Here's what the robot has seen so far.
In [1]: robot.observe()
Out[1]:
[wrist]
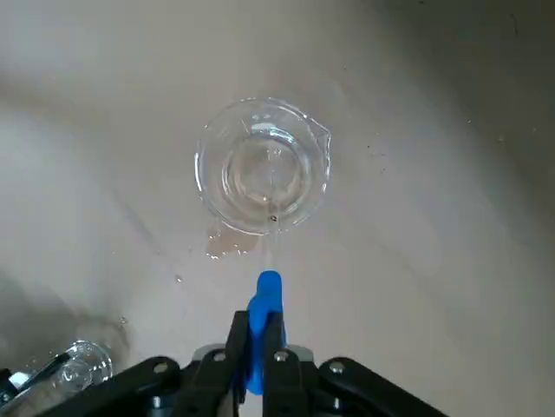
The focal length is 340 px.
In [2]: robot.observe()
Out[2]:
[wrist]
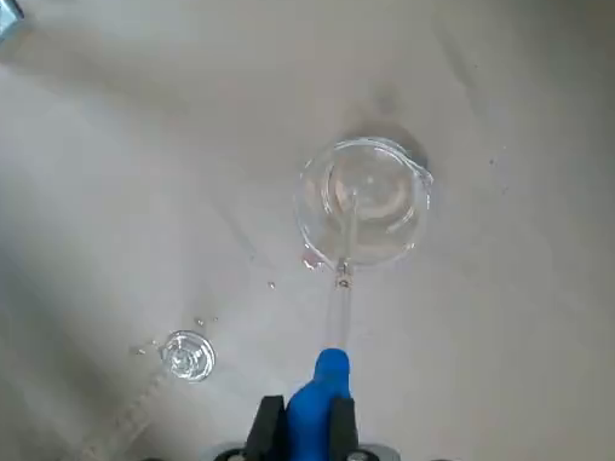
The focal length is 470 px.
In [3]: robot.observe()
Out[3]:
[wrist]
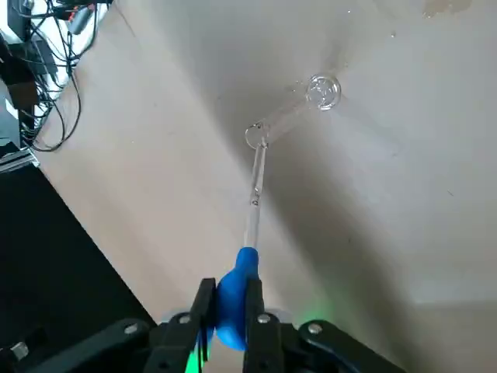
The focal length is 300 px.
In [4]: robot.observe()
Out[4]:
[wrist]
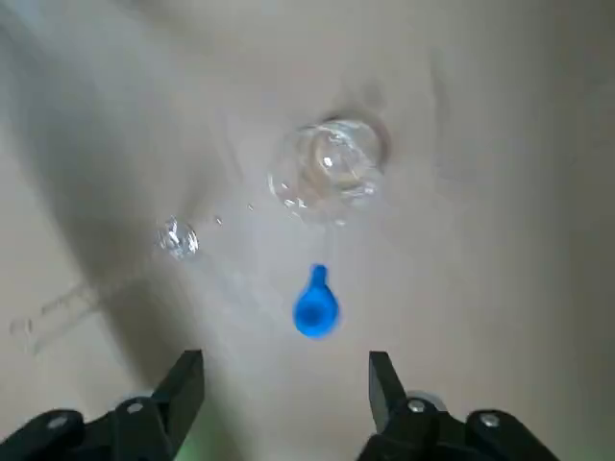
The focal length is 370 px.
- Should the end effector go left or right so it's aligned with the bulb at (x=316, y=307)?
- Right.
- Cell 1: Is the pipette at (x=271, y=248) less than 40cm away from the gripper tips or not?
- Yes.
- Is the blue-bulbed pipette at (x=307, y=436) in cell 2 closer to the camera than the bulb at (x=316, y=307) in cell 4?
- Yes.
